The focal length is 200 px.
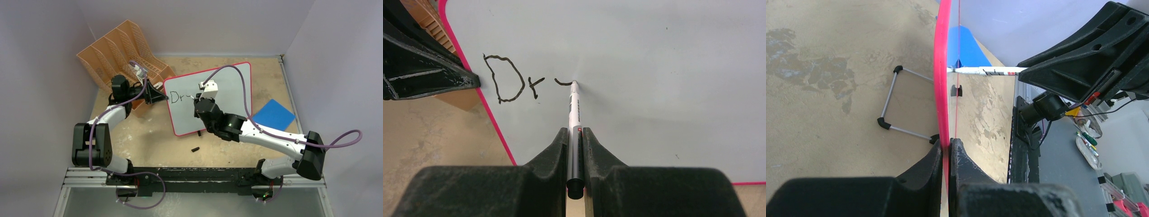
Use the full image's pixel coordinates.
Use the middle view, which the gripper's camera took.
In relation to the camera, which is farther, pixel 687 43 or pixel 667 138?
pixel 667 138

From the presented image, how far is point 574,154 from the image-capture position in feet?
0.370

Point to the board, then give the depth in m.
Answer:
(654,68), 0.202 m

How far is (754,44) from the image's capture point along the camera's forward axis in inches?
7.23

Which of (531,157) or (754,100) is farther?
(531,157)

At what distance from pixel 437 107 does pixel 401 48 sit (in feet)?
1.041

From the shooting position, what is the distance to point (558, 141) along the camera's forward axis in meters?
0.112

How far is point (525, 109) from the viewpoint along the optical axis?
240 mm

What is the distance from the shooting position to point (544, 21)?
18.2cm

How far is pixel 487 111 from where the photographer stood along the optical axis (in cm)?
24.5

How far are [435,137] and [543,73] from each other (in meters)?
0.368

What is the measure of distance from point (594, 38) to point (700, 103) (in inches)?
5.53

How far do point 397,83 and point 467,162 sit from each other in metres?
0.243

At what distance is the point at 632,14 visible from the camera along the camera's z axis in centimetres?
17.4

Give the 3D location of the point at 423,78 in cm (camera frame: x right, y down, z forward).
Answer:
(-16.5, -3.5, 20.8)

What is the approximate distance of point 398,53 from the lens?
18.8 cm

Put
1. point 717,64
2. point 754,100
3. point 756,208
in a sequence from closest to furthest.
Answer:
point 717,64
point 754,100
point 756,208

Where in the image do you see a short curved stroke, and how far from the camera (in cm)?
(563, 83), 21.7 cm

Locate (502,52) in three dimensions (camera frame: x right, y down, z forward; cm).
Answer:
(-7.7, -6.1, 20.1)
